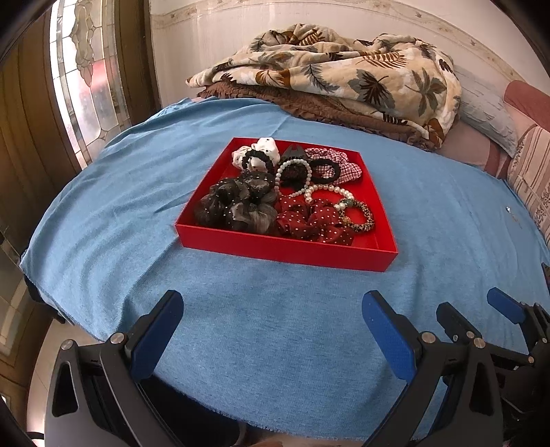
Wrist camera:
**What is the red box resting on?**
The blue bed cover

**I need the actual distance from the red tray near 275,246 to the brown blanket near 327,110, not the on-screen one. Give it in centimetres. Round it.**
52

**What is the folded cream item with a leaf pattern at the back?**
A blanket or bed cover

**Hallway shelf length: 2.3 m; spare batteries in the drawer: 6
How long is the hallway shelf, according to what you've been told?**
The hallway shelf is 2.3 m long.

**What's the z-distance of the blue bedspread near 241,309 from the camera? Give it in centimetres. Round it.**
18

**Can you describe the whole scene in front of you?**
I see a bed with a blue cover, and a shallow red box on it holding scrunchies and beaded bands. Behind the box are folded bedding and some pillows, and a patterned glass panel is on the left. Black gripper fingers show at the lower left and lower right.

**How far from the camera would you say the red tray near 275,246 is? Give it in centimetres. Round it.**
21

